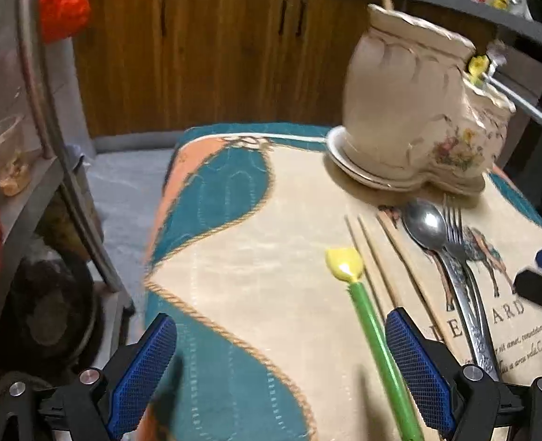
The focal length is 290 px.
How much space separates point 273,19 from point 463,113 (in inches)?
34.65

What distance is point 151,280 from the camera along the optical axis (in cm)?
16.3

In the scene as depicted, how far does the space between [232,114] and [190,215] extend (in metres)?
0.976

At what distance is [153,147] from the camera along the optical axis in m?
1.140

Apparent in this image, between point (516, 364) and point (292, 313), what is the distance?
171 millimetres

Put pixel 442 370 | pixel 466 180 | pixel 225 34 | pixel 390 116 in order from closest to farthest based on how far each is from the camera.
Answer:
pixel 442 370 < pixel 390 116 < pixel 466 180 < pixel 225 34

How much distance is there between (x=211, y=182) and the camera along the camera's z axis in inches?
8.84

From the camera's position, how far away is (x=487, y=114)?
0.604 ft

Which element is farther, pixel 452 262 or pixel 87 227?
pixel 87 227

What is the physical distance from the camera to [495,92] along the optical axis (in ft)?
0.685

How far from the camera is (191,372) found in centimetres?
12.4

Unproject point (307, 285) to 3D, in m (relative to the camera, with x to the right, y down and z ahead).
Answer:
(0.022, 0.039, 0.171)

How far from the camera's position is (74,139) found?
907mm

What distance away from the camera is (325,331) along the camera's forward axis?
0.151m

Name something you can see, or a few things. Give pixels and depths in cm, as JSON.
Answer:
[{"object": "green-handled spatula", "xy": [381, 360], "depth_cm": 13.8}, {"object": "ceramic holder", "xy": [414, 114], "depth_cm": 17.6}]

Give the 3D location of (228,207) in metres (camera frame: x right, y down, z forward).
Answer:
(-0.031, -0.009, 0.207)

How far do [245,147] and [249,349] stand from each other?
0.184 meters

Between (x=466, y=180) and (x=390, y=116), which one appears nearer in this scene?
(x=390, y=116)
